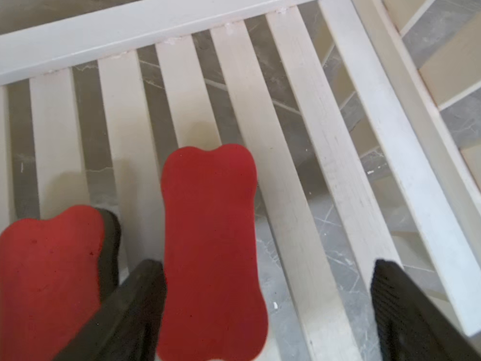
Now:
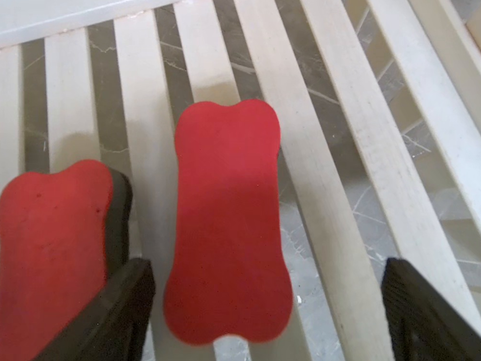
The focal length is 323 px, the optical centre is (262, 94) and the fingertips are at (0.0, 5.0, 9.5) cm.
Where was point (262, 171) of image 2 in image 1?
[241, 212]
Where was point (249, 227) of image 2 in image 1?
[229, 263]
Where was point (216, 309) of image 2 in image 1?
[201, 338]
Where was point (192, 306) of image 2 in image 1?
[180, 337]
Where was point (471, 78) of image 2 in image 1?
[422, 117]
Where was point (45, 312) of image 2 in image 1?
[46, 350]
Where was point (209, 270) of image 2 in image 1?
[194, 303]
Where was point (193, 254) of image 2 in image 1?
[179, 289]
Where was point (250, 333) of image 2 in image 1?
[231, 357]
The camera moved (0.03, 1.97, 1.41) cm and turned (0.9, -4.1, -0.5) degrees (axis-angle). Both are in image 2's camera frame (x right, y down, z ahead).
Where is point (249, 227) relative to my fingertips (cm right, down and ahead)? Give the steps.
Match in image 1: (229, 263)
Lens distortion: small, but non-square pixels can throw off triangulation
Estimated depth ≈ 10.5 cm
Right of the camera ≈ -0.4 cm
Down from the camera ≈ 4.1 cm
Offset = (right, down, depth) - fingertips = (-0.4, 4.1, 10.5) - (0.0, 5.0, 9.5) = (-0.4, -0.9, 1.0) cm
Between the fingers? maybe
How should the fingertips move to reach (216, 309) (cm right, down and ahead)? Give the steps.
Match in image 1: (201, 338)
Lens distortion: small, but non-square pixels can throw off triangulation
Estimated depth ≈ 9.7 cm
Right of the camera ≈ -1.4 cm
Down from the camera ≈ 6.1 cm
Offset = (right, down, depth) - fingertips = (-1.4, 6.1, 9.7) - (0.0, 5.0, 9.5) = (-1.4, 1.1, 0.2) cm
Between the fingers? yes
